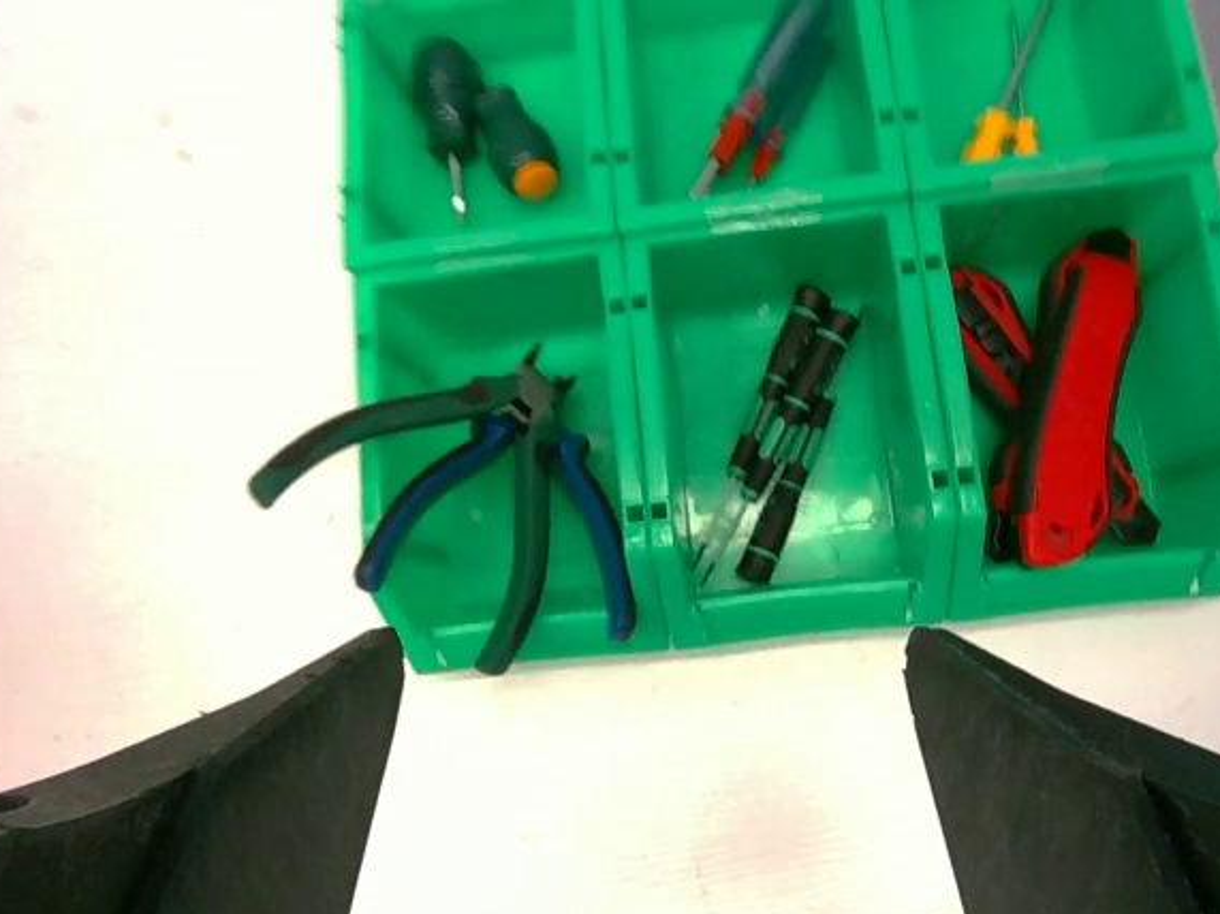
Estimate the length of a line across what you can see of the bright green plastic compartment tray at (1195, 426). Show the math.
True size ≈ 17.3 cm
Edges: (1081, 188), (1122, 600)
Size in the image = √((1122 − 1081)² + (600 − 188)²) = 414 px
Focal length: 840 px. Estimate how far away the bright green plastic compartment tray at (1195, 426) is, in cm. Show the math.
Distance from the camera = focal length × true size ÷ size in the image = 840 × 17.3 ÷ 414 = 35.1 cm
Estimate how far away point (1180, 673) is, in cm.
37.8
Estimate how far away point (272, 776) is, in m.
0.10
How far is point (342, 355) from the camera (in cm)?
44.2
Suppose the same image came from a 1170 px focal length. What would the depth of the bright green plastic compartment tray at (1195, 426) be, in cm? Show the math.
Distance from the camera = focal length × true size ÷ size in the image = 1170 × 17.3 ÷ 414 = 48.9 cm
